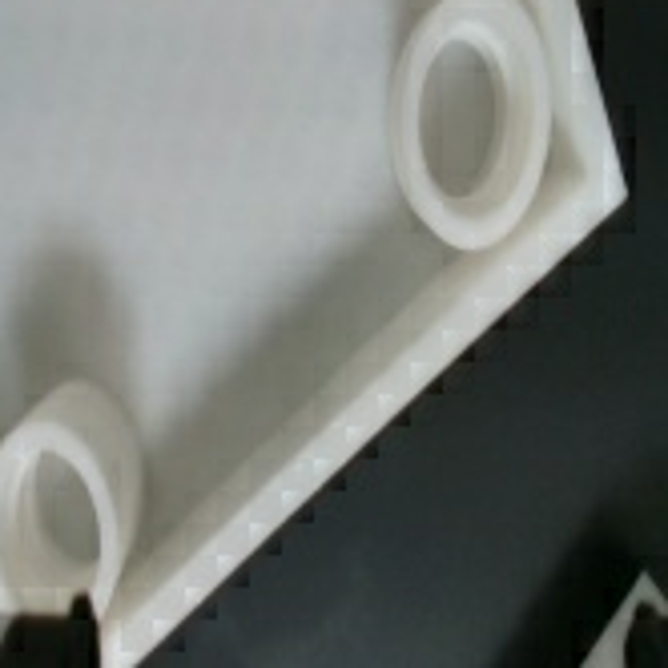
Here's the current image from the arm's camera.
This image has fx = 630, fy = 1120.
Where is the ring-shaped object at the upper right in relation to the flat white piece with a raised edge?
The ring-shaped object is on the flat white piece, near its corner.
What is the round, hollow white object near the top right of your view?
A white ring or short tube
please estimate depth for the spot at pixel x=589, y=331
The depth is 18 cm.
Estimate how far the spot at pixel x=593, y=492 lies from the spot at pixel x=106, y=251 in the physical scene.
roughly 14 cm
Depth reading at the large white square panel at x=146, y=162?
That's 17 cm.
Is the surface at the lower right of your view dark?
Yes, it's dark
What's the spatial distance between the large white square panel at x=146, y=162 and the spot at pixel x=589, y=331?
They're about 12 cm apart.
